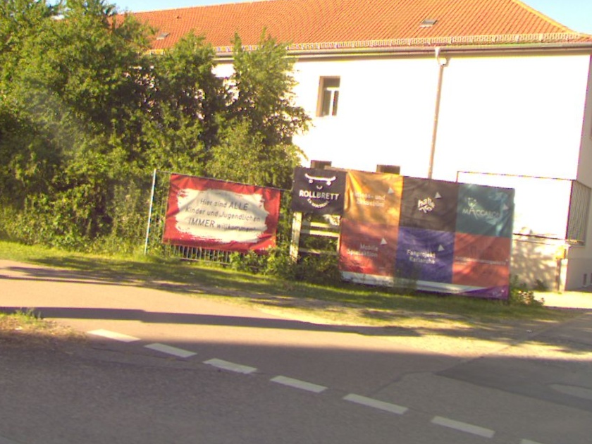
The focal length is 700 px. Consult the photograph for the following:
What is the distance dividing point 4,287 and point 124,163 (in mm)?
6922

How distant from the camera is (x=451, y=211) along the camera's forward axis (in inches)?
653

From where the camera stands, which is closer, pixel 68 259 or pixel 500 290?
pixel 68 259

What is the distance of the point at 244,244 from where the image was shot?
15.6 metres

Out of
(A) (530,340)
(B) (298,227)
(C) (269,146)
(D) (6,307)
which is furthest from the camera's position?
(C) (269,146)

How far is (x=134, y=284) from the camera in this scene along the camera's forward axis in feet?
37.0

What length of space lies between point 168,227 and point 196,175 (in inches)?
65.9

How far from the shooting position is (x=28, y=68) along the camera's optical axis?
19367mm

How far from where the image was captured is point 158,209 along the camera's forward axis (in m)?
15.1

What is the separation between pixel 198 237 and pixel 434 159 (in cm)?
1460

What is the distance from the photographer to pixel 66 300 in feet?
28.9

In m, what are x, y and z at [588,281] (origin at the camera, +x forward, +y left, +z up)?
(29.81, -11.65, -2.30)

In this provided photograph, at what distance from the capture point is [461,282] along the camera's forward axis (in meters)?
16.6

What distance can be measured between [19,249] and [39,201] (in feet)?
4.77

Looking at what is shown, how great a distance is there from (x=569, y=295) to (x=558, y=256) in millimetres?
1321

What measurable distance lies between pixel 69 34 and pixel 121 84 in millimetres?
1852

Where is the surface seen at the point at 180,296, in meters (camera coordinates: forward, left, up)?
(10.67, 1.79, -1.11)

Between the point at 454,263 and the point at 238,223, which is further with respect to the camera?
the point at 454,263

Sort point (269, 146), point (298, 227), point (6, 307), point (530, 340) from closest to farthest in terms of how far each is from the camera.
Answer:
1. point (6, 307)
2. point (530, 340)
3. point (298, 227)
4. point (269, 146)

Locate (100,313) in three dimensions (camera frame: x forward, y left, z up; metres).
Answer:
(8.25, 2.38, -1.08)

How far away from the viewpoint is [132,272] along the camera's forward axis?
500 inches

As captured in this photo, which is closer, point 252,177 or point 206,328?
point 206,328

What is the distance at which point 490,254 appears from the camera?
16699 mm
